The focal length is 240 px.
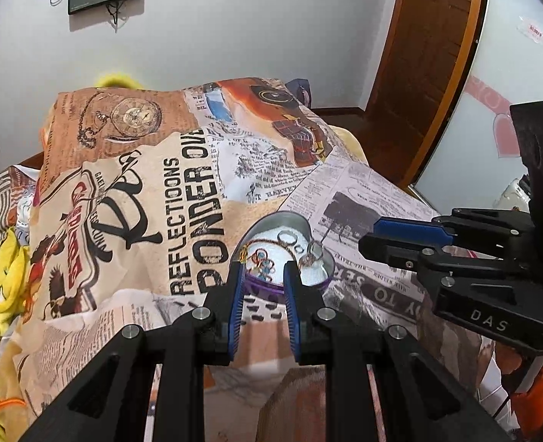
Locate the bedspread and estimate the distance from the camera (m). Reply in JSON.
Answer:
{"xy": [188, 200], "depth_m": 0.288}

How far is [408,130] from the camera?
5.210 ft

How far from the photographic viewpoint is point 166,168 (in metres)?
0.305

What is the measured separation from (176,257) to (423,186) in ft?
4.395

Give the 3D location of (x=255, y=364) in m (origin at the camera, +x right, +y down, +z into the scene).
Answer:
(-0.012, 0.112, 0.159)

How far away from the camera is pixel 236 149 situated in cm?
36.2

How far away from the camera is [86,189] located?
1.070 ft

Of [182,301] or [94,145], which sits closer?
[182,301]

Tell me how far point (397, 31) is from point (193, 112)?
6.285 feet

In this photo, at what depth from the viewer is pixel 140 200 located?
266 mm

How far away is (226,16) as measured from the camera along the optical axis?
92.5cm

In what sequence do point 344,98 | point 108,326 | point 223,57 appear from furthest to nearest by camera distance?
point 344,98, point 223,57, point 108,326

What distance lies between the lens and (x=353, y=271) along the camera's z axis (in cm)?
24.7

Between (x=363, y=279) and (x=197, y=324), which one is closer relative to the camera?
(x=197, y=324)

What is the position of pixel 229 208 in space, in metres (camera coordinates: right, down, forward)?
(-0.050, -0.015, 0.278)

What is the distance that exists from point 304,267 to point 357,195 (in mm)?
170

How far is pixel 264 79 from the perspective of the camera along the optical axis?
0.704 m

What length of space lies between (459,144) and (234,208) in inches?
46.16
